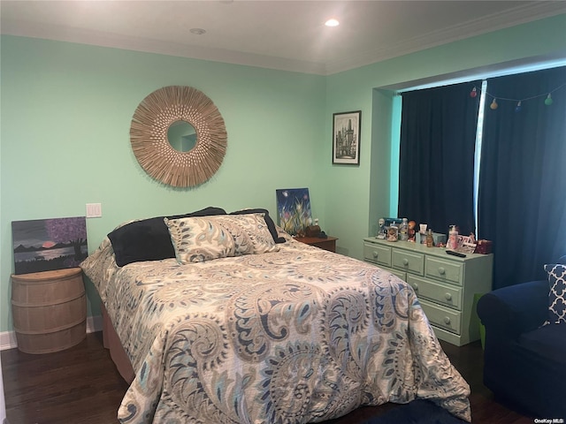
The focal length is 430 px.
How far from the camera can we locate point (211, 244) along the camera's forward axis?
3027 mm

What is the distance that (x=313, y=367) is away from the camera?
7.20 ft

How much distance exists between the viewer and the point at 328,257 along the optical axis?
3045 mm

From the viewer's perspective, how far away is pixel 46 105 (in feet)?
10.5

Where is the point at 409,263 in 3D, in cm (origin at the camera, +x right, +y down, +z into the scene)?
(107, 44, 359)

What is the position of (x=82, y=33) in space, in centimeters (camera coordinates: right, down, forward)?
(-151, -135, 321)

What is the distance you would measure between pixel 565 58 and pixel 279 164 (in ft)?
8.16

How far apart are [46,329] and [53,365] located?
0.93 ft

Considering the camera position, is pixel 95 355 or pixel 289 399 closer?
pixel 289 399

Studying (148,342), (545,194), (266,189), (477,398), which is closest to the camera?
(148,342)

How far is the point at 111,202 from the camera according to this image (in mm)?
3498

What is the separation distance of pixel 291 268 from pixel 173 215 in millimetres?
1488

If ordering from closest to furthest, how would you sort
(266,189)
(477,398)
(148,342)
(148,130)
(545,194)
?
(148,342) → (477,398) → (545,194) → (148,130) → (266,189)

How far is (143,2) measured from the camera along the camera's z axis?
268 cm

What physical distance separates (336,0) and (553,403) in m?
2.60

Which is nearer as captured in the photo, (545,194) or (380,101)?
(545,194)

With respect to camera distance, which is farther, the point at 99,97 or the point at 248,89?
the point at 248,89

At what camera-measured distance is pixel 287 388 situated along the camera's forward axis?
7.00ft

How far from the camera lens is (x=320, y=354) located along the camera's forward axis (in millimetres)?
2209

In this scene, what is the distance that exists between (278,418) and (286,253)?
133 centimetres

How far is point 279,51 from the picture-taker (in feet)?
12.6

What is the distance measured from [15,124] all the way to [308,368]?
8.80ft

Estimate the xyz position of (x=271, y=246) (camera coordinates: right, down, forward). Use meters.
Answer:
(-0.09, 0.26, 3.30)
